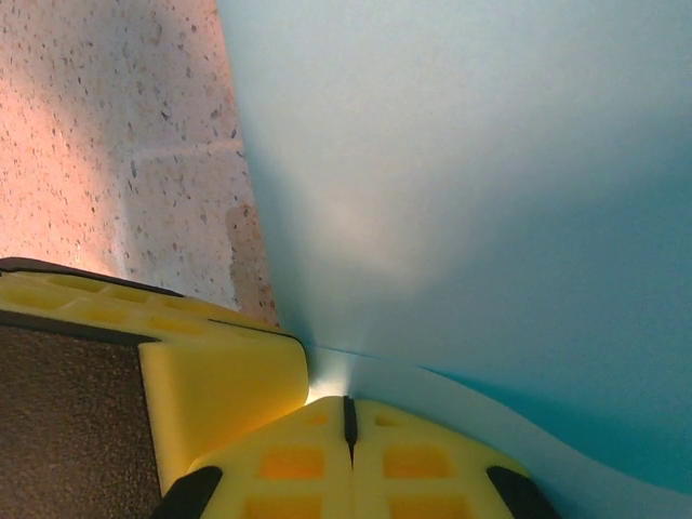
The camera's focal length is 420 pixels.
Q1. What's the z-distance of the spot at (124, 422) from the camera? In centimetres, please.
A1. Around 6.3 cm.

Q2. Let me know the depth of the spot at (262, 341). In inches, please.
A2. Around 3.3 in.

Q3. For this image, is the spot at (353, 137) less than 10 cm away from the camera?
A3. Yes.

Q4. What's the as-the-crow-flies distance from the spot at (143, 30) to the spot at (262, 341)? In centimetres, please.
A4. Around 9.2 cm.

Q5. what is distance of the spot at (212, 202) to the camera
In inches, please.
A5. Around 4.3 in.

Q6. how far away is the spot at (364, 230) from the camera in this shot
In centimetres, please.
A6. Around 8.0 cm.

